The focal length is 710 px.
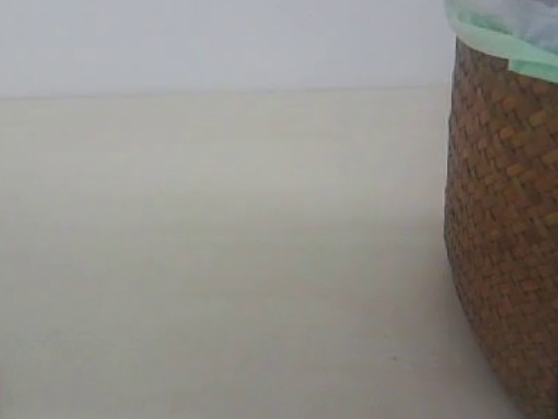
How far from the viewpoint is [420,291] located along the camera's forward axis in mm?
419

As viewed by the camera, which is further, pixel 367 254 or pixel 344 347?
pixel 367 254

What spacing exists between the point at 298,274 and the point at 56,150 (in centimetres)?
28.2

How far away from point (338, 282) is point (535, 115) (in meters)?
0.195

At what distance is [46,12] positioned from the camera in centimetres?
66.8

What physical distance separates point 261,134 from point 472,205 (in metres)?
0.304

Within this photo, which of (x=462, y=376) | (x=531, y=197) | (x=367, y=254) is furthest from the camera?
(x=367, y=254)

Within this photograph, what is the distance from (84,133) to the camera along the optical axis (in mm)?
639

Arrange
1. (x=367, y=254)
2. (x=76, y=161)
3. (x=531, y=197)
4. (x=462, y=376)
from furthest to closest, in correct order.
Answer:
(x=76, y=161), (x=367, y=254), (x=462, y=376), (x=531, y=197)

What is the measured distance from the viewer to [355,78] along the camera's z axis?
0.682 metres

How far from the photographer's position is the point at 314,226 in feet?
1.599

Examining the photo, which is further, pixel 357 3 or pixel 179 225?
pixel 357 3

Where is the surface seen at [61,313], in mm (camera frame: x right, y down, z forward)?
(-131, 62, 424)

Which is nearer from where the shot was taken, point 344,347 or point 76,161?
point 344,347

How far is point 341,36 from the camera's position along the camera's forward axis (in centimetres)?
66.2

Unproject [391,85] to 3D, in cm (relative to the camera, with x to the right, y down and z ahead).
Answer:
(10.9, -11.9, 68.4)

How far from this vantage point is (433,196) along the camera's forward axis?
512 millimetres

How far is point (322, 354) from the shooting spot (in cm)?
38.0

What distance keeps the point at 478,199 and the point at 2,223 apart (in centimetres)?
34.8

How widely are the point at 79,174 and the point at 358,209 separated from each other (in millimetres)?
230

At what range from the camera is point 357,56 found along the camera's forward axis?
67.0 centimetres

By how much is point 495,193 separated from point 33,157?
0.424m

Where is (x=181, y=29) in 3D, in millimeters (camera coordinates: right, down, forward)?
(-91, -168, 668)
